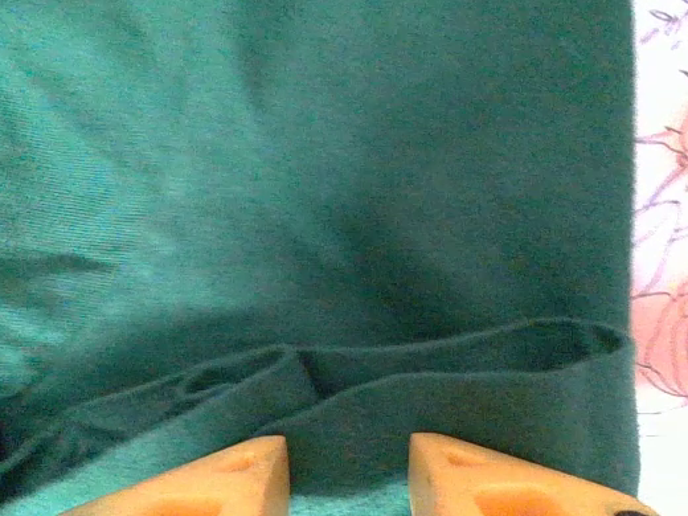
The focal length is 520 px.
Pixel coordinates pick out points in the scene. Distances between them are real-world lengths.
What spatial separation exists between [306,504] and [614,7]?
0.104 m

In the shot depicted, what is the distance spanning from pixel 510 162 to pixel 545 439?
48 mm

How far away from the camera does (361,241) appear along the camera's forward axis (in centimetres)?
9.7

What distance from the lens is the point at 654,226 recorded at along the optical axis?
96 millimetres

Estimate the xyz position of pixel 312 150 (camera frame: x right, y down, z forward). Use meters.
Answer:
(-0.006, -0.020, 0.096)

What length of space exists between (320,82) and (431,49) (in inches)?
0.82

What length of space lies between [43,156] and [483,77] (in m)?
0.087

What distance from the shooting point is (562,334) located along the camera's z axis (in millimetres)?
92

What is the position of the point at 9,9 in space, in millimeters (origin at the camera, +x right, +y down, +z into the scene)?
(-66, -49, 100)

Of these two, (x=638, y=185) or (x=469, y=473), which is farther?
(x=638, y=185)

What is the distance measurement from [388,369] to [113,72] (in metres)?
0.078

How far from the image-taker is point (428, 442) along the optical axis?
0.084 m

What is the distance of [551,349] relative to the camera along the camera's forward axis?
3.64 inches

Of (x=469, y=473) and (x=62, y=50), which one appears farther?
(x=62, y=50)

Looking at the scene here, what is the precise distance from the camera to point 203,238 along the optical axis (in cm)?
10.0

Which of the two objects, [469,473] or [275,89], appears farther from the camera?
[275,89]

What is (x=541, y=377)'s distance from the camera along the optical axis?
85 mm

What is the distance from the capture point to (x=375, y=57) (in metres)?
0.093

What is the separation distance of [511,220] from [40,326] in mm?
94

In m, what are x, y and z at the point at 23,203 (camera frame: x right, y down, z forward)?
(-0.065, -0.011, 0.104)

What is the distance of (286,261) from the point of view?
9.9cm
